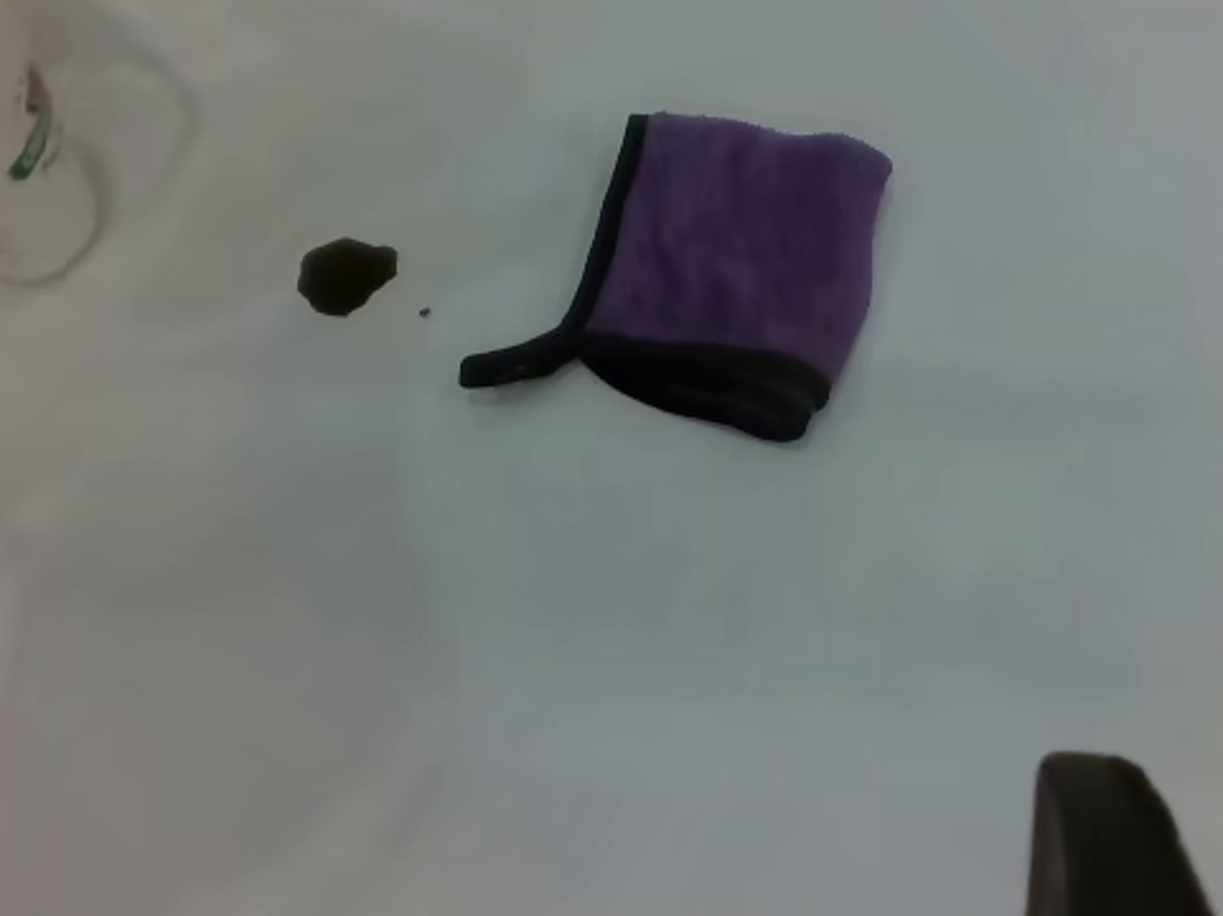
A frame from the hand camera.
Operator: Would you mind estimating how wide the dark coffee stain located at (341, 273) is?
Robot: 0.035 m.
Operator: What's the distance to the dark coffee stain located at (341, 273) from the camera position?
Robot: 0.613 m.
